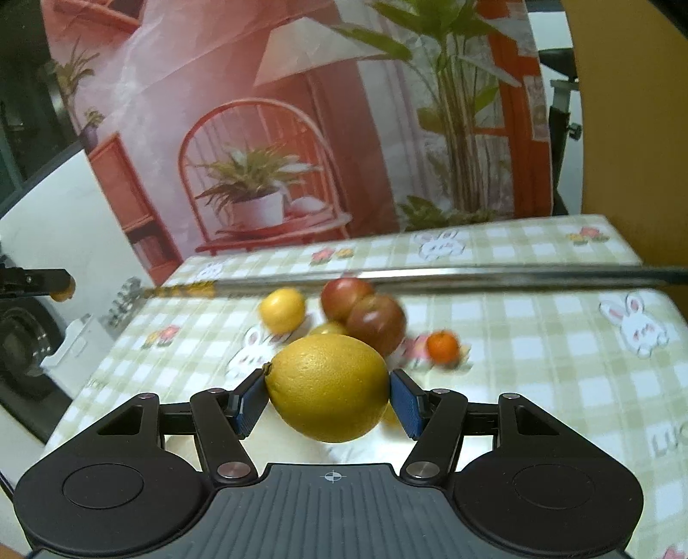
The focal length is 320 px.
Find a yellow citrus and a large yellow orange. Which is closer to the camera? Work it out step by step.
Yellow citrus: at (283, 310), depth: about 39.2 cm
Large yellow orange: at (330, 383), depth: about 12.3 cm
Compare the depths: 12.3 < 39.2
Closer to the camera: large yellow orange
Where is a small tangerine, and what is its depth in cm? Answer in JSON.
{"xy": [442, 346], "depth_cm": 29.7}
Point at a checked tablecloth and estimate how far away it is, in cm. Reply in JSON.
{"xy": [538, 344], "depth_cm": 28.2}
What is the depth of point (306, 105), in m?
0.593
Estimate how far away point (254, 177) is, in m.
0.726
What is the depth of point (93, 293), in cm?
123.6
